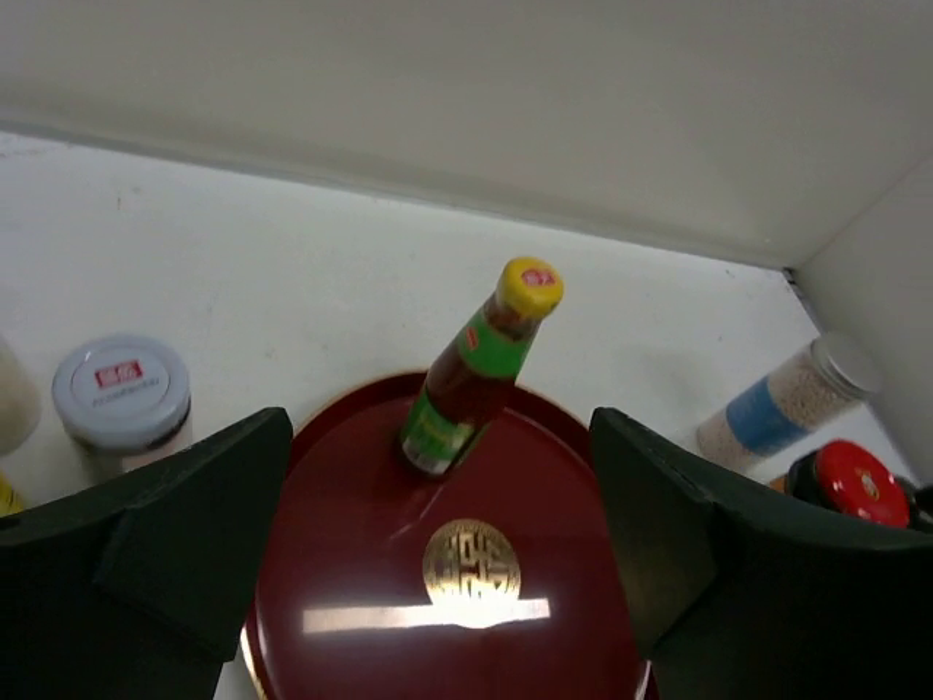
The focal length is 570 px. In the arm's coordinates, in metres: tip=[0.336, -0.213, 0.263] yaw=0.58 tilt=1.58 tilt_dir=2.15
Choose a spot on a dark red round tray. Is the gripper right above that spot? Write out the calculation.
Dark red round tray: at (350, 584)
Spot straight below the gripper: (299, 642)
Error right in the image ≈ 0.025 m
Error up in the image ≈ 0.036 m
Image right, in the arm's axes = (cos(yaw), sin(yaw)) = (cos(0.58), sin(0.58)) = (0.836, 0.548)
Image up, in the arm's axes = (-sin(yaw), cos(yaw)) = (-0.548, 0.836)
Move = error right * image right + error up * image up = 0.025 * (0.836, 0.548) + 0.036 * (-0.548, 0.836) = (0.001, 0.044) m
Target = tip + move = (0.336, -0.213) + (0.001, 0.044) = (0.337, -0.169) m
Length of the move = sqrt(0.001^2 + 0.044^2) = 0.044 m
Lined up (within 0.02 m)? 0.044 >= 0.02, so no
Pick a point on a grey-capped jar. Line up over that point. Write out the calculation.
Grey-capped jar: at (121, 394)
Spot straight below the gripper: (299, 642)
Error right in the image ≈ -0.117 m
Error up in the image ≈ 0.084 m
Image right, in the arm's axes = (cos(yaw), sin(yaw)) = (cos(0.58), sin(0.58)) = (0.836, 0.548)
Image up, in the arm's axes = (-sin(yaw), cos(yaw)) = (-0.548, 0.836)
Move = error right * image right + error up * image up = -0.117 * (0.836, 0.548) + 0.084 * (-0.548, 0.836) = (-0.144, 0.006) m
Target = tip + move = (0.336, -0.213) + (-0.144, 0.006) = (0.192, -0.207) m
Length of the move = sqrt((-0.144)^2 + 0.006^2) = 0.144 m
Lined up to begin with (within 0.02 m)? 0.144 >= 0.02, so no
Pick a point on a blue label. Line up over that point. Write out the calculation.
Blue label: at (764, 419)
Spot straight below the gripper: (299, 642)
Error right in the image ≈ 0.339 m
Error up in the image ≈ 0.181 m
Image right, in the arm's axes = (cos(yaw), sin(yaw)) = (cos(0.58), sin(0.58)) = (0.836, 0.548)
Image up, in the arm's axes = (-sin(yaw), cos(yaw)) = (-0.548, 0.836)
Move = error right * image right + error up * image up = 0.339 * (0.836, 0.548) + 0.181 * (-0.548, 0.836) = (0.184, 0.337) m
Target = tip + move = (0.336, -0.213) + (0.184, 0.337) = (0.520, 0.124) m
Length of the move = sqrt(0.184^2 + 0.337^2) = 0.384 m
Lined up to begin with (within 0.02 m)? 0.384 >= 0.02, so no
